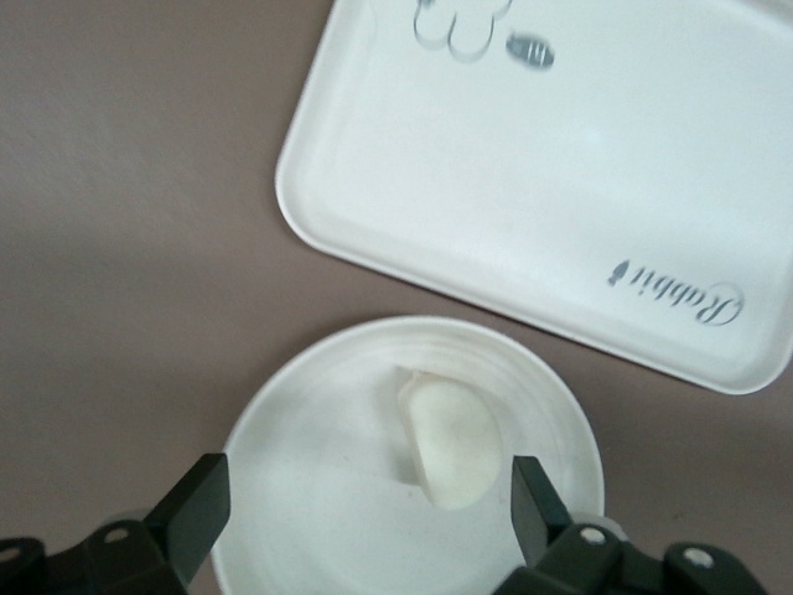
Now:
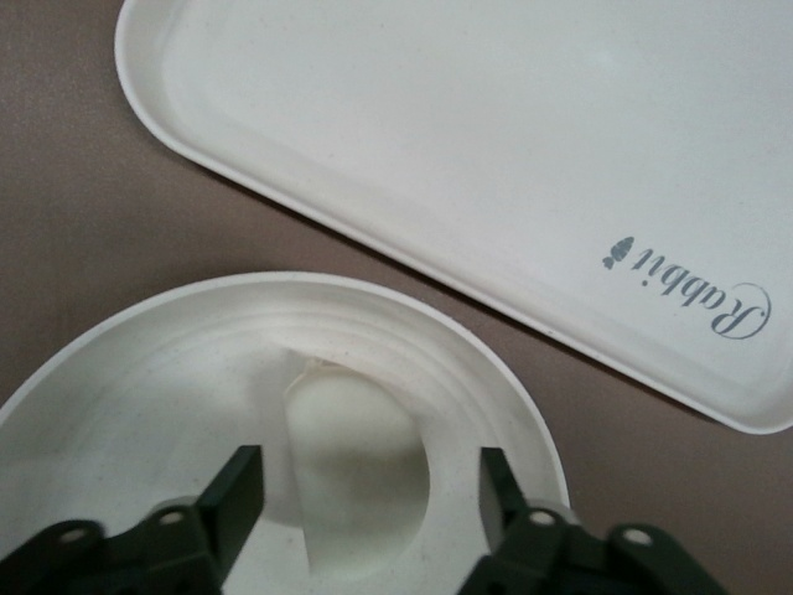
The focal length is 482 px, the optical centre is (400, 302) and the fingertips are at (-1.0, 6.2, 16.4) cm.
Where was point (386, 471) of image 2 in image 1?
[474, 438]
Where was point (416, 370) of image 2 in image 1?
[483, 371]
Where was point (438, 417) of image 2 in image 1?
[500, 402]
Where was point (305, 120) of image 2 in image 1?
[392, 215]
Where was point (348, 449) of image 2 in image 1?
[449, 426]
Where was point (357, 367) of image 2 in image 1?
[443, 373]
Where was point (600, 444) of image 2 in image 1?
[621, 412]
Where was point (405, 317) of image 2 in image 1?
[473, 338]
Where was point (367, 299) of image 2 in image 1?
[446, 329]
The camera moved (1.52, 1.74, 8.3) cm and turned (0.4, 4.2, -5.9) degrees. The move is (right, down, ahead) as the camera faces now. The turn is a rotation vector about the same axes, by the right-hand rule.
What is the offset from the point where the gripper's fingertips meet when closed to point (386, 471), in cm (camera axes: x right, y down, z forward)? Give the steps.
In image 1: (474, 438)
Lens distortion: small
With the camera's turn undone = (474, 438) rotated by (-0.4, -4.2, 5.9) degrees = (424, 446)
Disparity in x = 424 - 386 = 38 px
Pixels from centre = 424 - 400 = 24 px
Depth = (focal length * move right - pixels from centre * move ahead) / disparity = (482 * 1.52 - 24 * 8.3) / 38 = (732.64 - 199.2) / 38 = 533.44 / 38 = 14.0 cm
Right of the camera = (x - centre x) * depth / focal length = (386 - 400) * 14.0 / 482 = -0.4 cm
Down from the camera = (y - centre y) * depth / focal length = (471 - 302) * 14.0 / 482 = 4.9 cm
Offset = (right, down, depth) - fingertips = (-0.4, 4.9, 14.0) - (-1.0, 6.2, 16.4) = (0.6, -1.3, -2.4) cm
Is that point where the fingertips would close? maybe
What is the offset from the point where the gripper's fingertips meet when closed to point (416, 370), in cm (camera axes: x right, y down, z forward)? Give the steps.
In image 1: (483, 371)
Lens distortion: small
With the camera's turn undone = (483, 371) rotated by (-0.4, -4.2, 5.9) degrees = (440, 380)
Disparity in x = 440 - 416 = 24 px
Pixels from centre = 440 - 400 = 40 px
Depth = (focal length * move right - pixels from centre * move ahead) / disparity = (482 * 1.52 - 40 * 8.3) / 24 = (732.64 - 332) / 24 = 400.64 / 24 = 16.7 cm
Right of the camera = (x - centre x) * depth / focal length = (416 - 400) * 16.7 / 482 = 0.6 cm
Down from the camera = (y - centre y) * depth / focal length = (370 - 302) * 16.7 / 482 = 2.4 cm
Offset = (right, down, depth) - fingertips = (0.6, 2.4, 16.7) - (-1.0, 6.2, 16.4) = (1.6, -3.8, 0.3) cm
Is that point where the fingertips would close? no
